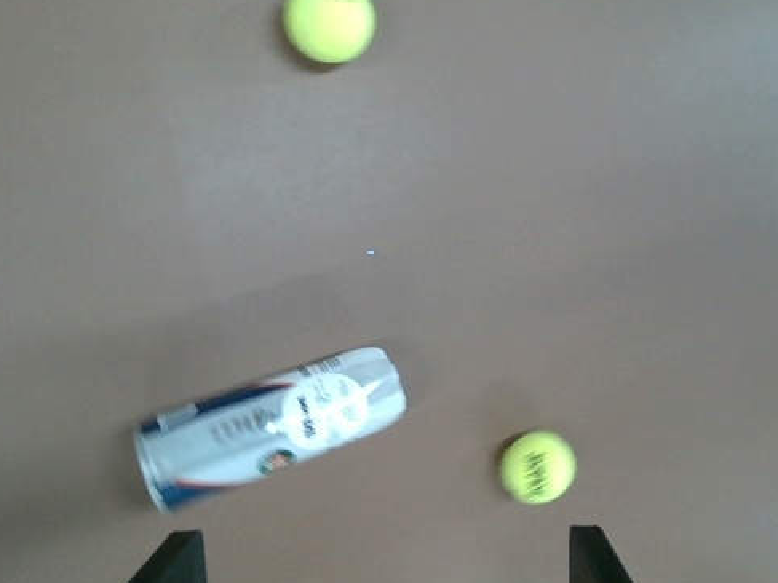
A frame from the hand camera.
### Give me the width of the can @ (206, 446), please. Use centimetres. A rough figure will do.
Around 7 centimetres

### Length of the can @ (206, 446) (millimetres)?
Around 211 millimetres

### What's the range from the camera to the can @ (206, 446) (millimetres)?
Around 472 millimetres

